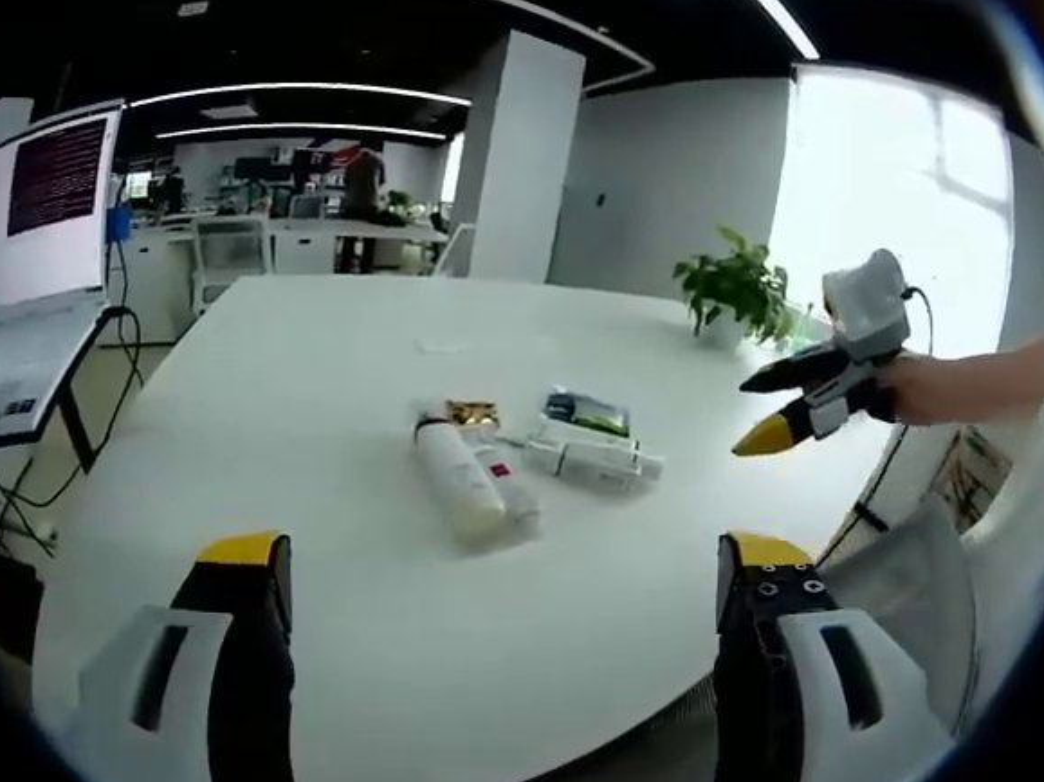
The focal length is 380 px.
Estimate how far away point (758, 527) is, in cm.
32.7
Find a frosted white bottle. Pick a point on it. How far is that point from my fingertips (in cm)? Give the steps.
Where the fingertips would meet: at (497, 514), depth ≈ 12.4 cm
Frosted white bottle: at (475, 507), depth ≈ 28.2 cm
Ahead = object depth - fingertip depth = 28.2 - 12.4 = 15.8 cm
Right of the fingertips ≈ -2.1 cm
Down from the fingertips ≈ 5.8 cm
Straight-line distance = sqrt(ahead^2 + right^2 + down^2) = sqrt(15.8^2 + (-2.1)^2 + 5.8^2) = 17.0 cm
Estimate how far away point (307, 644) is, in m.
0.17
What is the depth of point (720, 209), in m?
2.33
